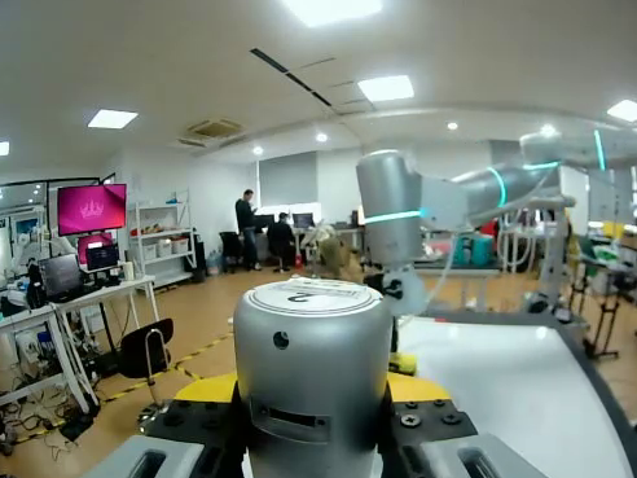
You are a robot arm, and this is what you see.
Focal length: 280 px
What's the distance from my viewpoint to the probe at (x=313, y=391)?
A) 0.07 meters
B) 0.04 meters
A
Could you check if the point at (x=193, y=153) is closer to the camera than 7.4 meters?
A) No
B) Yes
B
dist the probe at (x=313, y=391) to the point at (x=212, y=184)?
A) 11.41 meters
B) 22.65 meters
C) 5.75 meters
C
Tell me the distance from the viewpoint to the point at (x=110, y=170).
A) 4.00 meters
B) 1.24 meters
C) 7.17 meters
D) 2.23 meters
A
Hey, which is nearer the camera, the point at (x=443, y=141) or the point at (x=136, y=226)?
A) the point at (x=136, y=226)
B) the point at (x=443, y=141)
A
Tell me the distance between the point at (x=136, y=226) and the point at (x=110, y=170).
A) 2.10 meters
B) 0.95 meters
C) 1.41 meters
D) 0.64 meters
C
